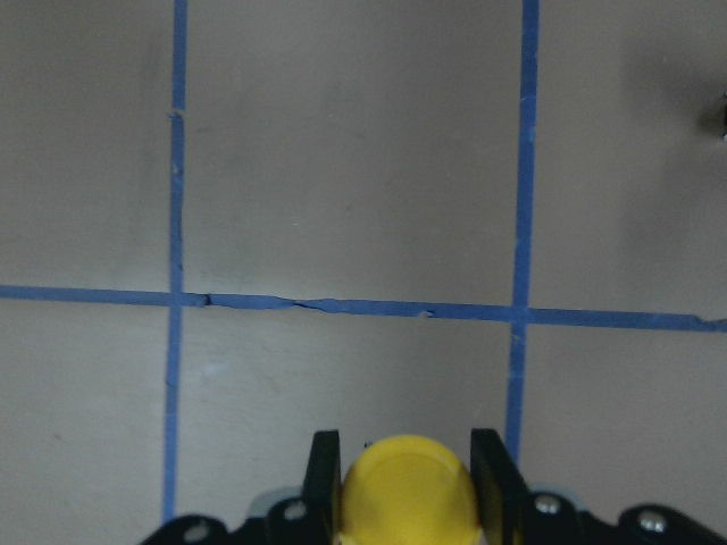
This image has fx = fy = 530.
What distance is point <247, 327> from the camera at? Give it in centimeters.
37.1 cm.

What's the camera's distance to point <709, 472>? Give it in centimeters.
32.2 cm.

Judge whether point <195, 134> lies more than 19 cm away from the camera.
Yes.

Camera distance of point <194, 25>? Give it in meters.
0.368 m.

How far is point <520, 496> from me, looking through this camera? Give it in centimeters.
11.8 cm.

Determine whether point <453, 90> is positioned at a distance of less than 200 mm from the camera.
No.

